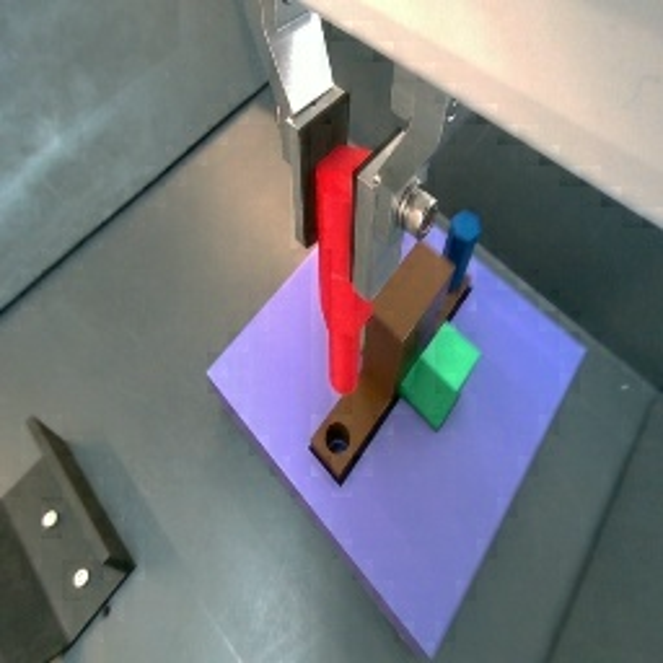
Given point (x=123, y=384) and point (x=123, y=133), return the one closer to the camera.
Point (x=123, y=384).
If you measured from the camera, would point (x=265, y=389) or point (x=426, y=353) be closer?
Point (x=426, y=353).
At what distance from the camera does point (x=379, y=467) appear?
About 307 mm.
